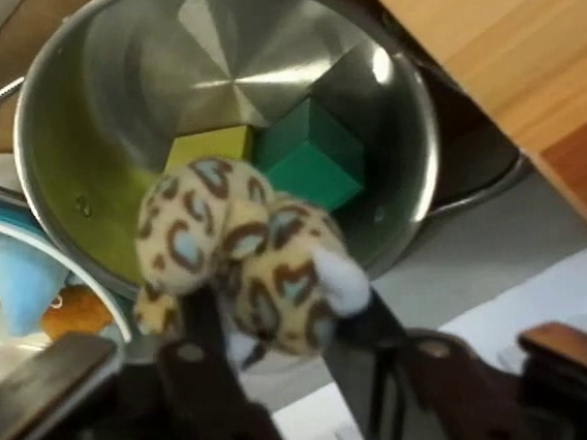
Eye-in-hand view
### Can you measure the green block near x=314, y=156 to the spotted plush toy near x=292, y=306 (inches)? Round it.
I get 5 inches.

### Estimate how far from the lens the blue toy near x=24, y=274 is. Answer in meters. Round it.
I'd say 0.28 meters.

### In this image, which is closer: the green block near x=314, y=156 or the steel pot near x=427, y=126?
That would be the steel pot.

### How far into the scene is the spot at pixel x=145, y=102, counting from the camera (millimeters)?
Around 277 millimeters.

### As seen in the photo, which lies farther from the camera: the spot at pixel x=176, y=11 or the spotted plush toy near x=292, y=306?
My answer is the spot at pixel x=176, y=11.

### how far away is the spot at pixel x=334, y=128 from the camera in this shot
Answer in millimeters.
Around 277 millimeters.

